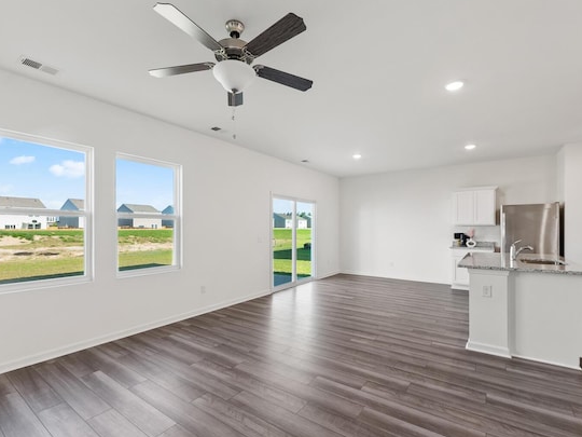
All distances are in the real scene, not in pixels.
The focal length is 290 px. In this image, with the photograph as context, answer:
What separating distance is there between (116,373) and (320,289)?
4413 mm

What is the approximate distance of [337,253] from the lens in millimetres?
8803

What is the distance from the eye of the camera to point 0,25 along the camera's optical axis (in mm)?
2195

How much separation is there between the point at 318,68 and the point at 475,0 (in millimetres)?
1275

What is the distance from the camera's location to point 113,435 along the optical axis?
6.31 feet

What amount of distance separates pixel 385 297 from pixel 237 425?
14.5 feet

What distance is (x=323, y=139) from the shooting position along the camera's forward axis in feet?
16.8

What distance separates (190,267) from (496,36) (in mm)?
4487

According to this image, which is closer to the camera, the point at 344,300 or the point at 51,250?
the point at 51,250

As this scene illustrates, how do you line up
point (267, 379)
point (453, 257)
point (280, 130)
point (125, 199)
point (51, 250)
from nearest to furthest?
point (267, 379) → point (51, 250) → point (125, 199) → point (280, 130) → point (453, 257)

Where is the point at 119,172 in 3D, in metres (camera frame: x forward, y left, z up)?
(3.82, 2.30, 0.62)

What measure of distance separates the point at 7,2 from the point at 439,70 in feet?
11.6

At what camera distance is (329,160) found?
6.65m

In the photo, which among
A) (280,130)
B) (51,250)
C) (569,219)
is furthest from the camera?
(569,219)

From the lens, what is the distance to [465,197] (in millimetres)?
6717

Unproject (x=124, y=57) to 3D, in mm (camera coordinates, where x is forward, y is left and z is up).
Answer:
(2623, 1523, 1463)

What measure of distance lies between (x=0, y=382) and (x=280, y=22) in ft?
12.4

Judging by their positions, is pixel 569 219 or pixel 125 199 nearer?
pixel 125 199

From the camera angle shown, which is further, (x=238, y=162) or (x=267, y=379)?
(x=238, y=162)

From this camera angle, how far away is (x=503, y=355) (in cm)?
321

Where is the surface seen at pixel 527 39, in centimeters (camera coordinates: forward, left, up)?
(241, -190, 144)

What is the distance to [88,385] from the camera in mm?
2517

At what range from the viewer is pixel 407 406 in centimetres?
229
